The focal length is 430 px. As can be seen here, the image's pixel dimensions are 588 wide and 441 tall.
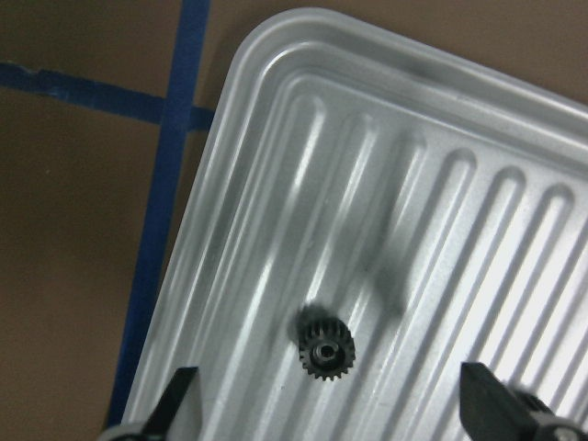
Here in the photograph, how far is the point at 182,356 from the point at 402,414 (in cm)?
9.5

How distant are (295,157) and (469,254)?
0.077 meters

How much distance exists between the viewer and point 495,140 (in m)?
0.159

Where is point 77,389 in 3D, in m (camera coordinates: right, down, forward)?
(-0.092, 0.071, 0.179)

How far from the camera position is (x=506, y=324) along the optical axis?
0.172m

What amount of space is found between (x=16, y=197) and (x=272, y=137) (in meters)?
0.102

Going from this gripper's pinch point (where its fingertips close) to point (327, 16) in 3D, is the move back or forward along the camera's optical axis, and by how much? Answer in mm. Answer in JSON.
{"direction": "back", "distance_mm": 20}

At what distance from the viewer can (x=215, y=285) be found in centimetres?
16.9

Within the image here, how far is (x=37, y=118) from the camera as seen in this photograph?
15.9 centimetres

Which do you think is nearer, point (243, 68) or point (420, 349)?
point (243, 68)

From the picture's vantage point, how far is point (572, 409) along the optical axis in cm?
17.8

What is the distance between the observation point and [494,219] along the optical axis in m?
0.164

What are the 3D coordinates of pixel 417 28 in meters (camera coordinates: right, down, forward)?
(0.044, -0.069, 0.153)

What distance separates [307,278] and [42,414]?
0.419 ft

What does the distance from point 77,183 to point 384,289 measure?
126 millimetres

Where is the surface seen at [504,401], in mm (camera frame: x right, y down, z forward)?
(58, 50, 118)

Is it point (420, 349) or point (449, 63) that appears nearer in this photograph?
point (449, 63)

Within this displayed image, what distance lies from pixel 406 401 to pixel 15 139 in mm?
186

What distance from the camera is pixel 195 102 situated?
0.518 feet

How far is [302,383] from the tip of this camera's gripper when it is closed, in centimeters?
2.1

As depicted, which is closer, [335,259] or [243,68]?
[243,68]

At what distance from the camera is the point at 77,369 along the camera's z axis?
0.177 metres

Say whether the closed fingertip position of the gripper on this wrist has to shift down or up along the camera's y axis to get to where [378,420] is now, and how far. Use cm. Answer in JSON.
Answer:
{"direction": "down", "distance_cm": 2.6}

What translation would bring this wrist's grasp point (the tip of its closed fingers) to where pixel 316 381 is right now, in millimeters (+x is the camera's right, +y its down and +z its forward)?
(-3, 9, 17)

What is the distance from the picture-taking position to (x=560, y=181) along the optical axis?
0.161m
